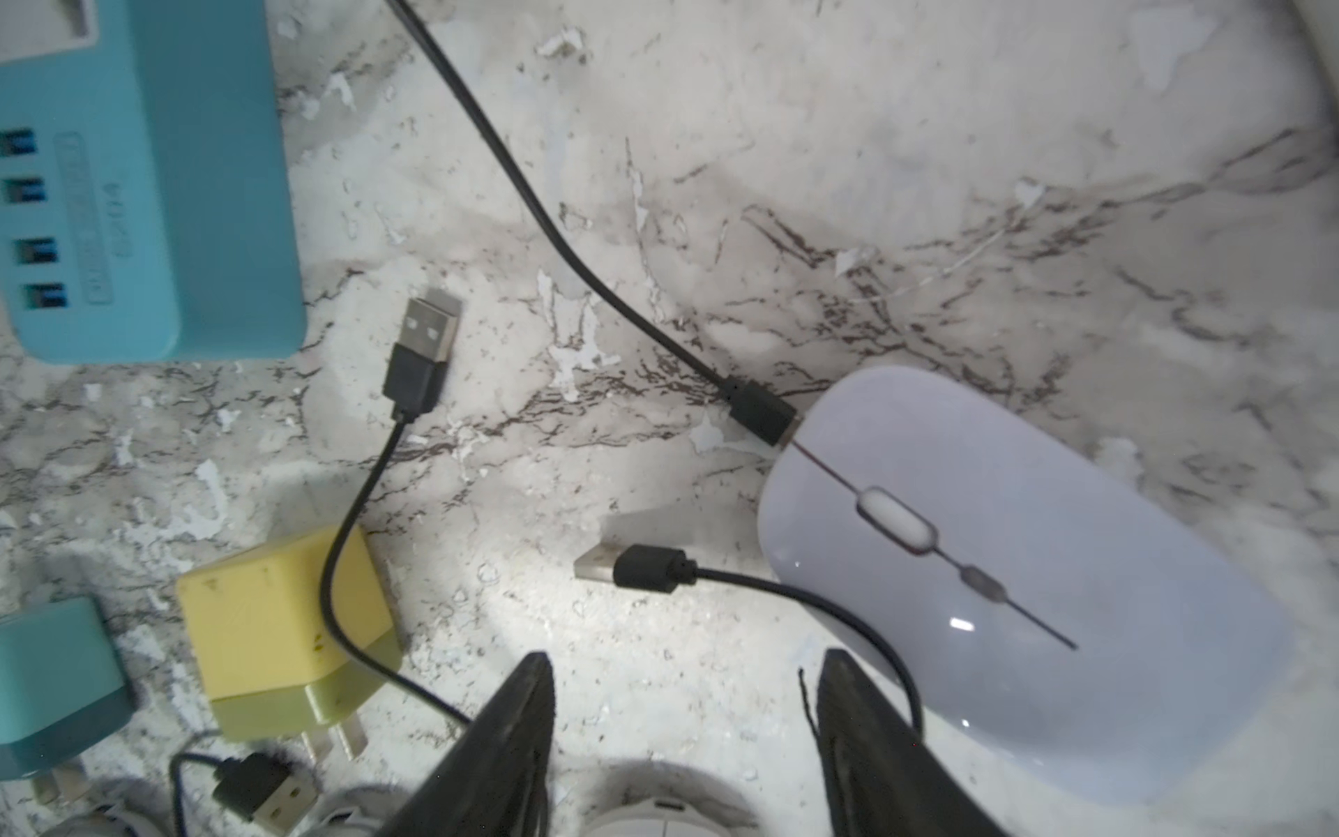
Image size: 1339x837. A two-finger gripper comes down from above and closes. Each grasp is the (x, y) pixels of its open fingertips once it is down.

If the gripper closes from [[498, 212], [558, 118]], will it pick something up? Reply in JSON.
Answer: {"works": false, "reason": "slips"}

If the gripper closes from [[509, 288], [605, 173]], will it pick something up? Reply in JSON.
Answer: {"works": true}

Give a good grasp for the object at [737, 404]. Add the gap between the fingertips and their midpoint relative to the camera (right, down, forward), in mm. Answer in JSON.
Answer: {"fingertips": [[602, 354], [665, 264]], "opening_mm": 25, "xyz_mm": [-10, -24, 114]}

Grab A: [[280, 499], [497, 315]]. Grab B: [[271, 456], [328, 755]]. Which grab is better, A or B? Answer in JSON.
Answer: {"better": "B", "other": "finger_hits_object"}

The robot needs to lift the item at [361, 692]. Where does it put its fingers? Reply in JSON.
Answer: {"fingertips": [[195, 554], [444, 549]]}

